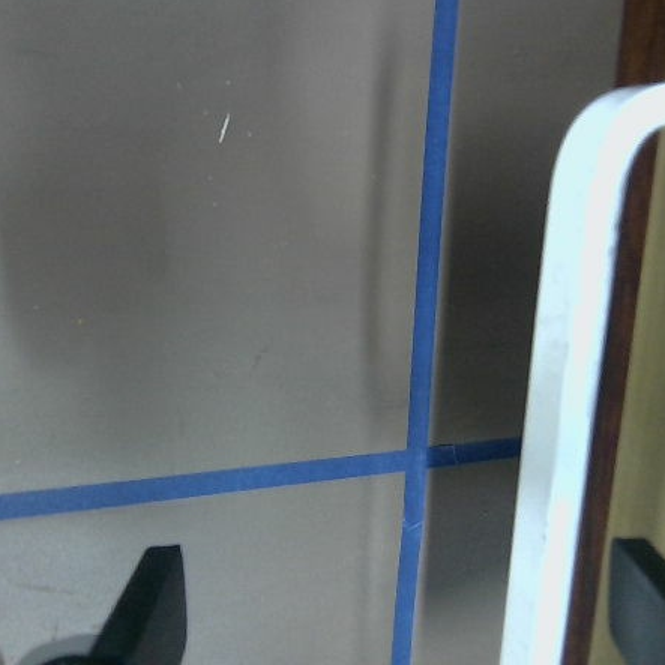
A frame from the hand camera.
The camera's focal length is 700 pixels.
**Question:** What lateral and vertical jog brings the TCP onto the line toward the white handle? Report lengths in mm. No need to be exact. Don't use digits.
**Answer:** thirty-six millimetres to the right; ninety-two millimetres up

